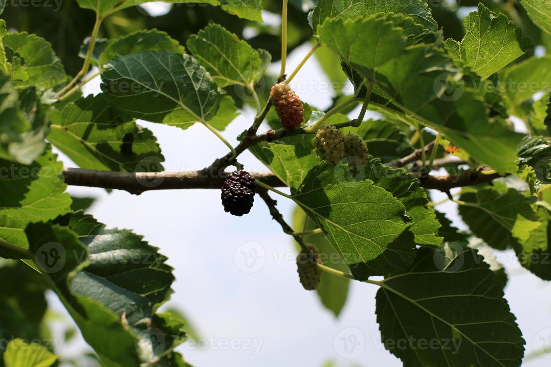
the leaf stem @ (86, 60)/the green leaf @ (422, 87) farther from lens: the leaf stem
the shaded leaf @ (358, 219) depth value: 0.313 m
measured depth of the mulberry tree branch @ (218, 180): 0.338 m
